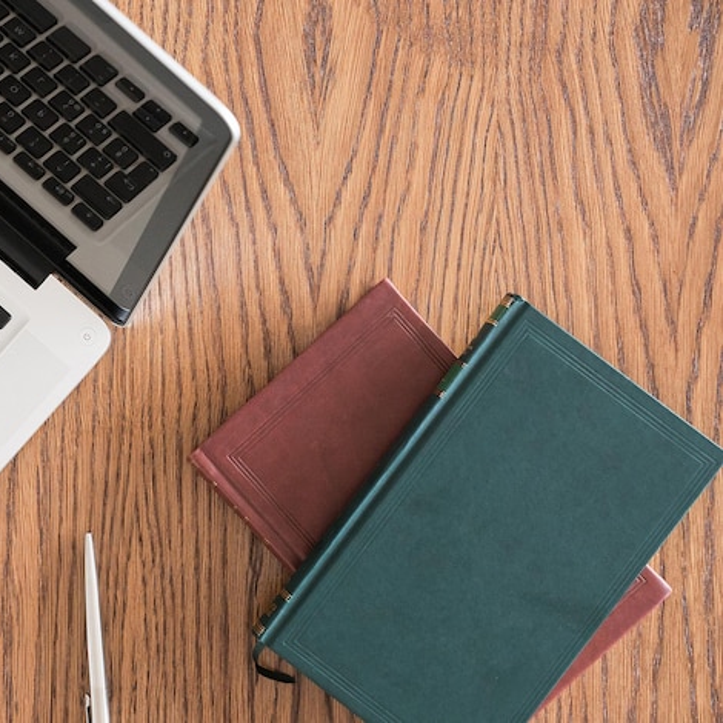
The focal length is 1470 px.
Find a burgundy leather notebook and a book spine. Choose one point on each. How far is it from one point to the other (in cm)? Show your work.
Burgundy leather notebook: at (348, 437), depth ~ 76.1 cm
Book spine: at (379, 479), depth ~ 73.4 cm
Gap across the image ~ 2.3 cm
Depth gap = 76.1 - 73.4 = 2.7 cm
Distance = sqrt(gap across the image**2 + depth gap**2) = sqrt(2.3**2 + 2.7**2) = 3.5 cm
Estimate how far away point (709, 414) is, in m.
0.813
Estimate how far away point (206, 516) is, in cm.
78.0
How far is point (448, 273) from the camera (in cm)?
80.6
